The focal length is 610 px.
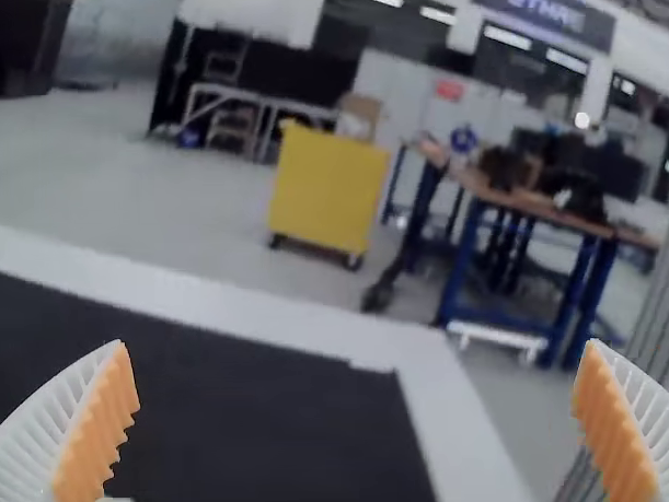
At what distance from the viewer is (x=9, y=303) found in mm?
812

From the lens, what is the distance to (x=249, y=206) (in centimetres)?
541.0

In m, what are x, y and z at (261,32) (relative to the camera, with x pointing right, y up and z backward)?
(-0.812, 2.404, -6.172)

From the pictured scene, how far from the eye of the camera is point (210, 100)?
617.3 centimetres

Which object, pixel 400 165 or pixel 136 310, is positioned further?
pixel 400 165

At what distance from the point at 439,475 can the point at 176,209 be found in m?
4.309

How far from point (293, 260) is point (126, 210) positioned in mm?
1334

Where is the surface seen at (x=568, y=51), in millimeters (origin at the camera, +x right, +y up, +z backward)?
(2563, 2220, -5858)

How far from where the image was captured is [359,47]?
610.0 cm

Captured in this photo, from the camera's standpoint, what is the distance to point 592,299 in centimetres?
351.4

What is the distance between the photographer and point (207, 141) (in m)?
6.349

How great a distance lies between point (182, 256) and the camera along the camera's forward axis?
12.246ft

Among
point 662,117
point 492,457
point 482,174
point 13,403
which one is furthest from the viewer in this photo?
point 662,117

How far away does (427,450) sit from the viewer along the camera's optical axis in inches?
29.75

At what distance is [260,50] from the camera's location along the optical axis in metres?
6.015

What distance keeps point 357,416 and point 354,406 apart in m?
0.027

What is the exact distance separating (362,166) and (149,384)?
362.7 centimetres

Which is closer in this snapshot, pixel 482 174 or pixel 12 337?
pixel 12 337

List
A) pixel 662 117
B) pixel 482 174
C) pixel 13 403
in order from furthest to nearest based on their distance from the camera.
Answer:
1. pixel 662 117
2. pixel 482 174
3. pixel 13 403

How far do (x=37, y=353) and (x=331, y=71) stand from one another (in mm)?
5721

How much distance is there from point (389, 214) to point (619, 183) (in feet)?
11.029

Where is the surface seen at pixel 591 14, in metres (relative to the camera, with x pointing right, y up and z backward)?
(2.885, 2.709, -5.741)

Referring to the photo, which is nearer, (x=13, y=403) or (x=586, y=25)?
(x=13, y=403)
